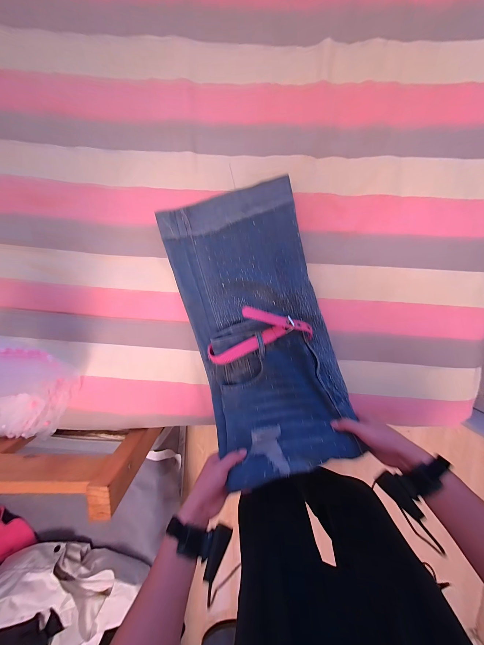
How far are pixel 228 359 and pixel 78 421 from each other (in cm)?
40.1

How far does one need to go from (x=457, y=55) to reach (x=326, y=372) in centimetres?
67.8

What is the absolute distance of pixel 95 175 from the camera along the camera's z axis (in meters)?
0.52

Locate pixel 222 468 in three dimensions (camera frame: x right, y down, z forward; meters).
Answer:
(-0.037, 0.269, 0.421)

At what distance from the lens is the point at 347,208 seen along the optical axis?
542 mm

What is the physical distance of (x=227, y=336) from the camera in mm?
504

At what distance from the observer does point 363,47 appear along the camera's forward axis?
0.47 metres

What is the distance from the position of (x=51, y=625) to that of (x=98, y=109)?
1336 millimetres

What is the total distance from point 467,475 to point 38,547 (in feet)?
5.54

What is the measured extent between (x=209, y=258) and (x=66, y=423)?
1.696ft

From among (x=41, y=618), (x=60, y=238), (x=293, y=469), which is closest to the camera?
(x=293, y=469)

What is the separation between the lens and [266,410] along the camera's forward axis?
486 mm

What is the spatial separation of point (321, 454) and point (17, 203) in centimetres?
82.5

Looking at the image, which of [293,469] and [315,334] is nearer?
[293,469]

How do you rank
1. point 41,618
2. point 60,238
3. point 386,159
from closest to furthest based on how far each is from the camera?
1. point 386,159
2. point 60,238
3. point 41,618

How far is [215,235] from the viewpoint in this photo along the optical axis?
523mm

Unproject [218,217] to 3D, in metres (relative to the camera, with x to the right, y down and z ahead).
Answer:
(-0.054, -0.236, 0.512)

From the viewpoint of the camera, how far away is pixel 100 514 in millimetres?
415

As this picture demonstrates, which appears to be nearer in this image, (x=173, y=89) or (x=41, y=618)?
(x=173, y=89)

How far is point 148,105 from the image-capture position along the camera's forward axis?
1.746 ft

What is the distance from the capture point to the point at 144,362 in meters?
0.58

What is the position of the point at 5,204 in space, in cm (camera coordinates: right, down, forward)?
(-51.6, -25.8, 50.0)

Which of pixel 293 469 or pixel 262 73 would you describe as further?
pixel 262 73
